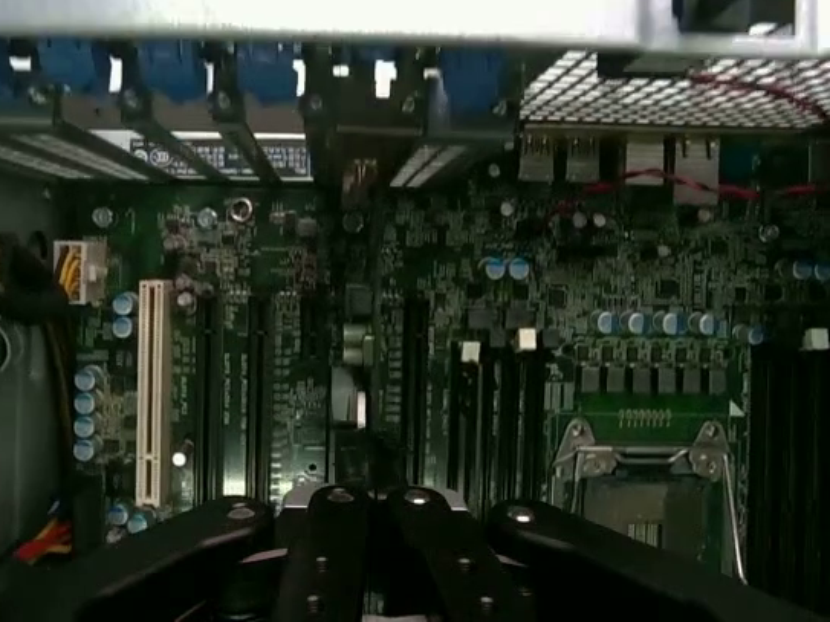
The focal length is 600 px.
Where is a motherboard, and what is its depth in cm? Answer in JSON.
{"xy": [557, 346], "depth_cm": 23.9}
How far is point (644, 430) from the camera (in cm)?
24.3
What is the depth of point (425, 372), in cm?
24.2
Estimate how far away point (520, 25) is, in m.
0.092
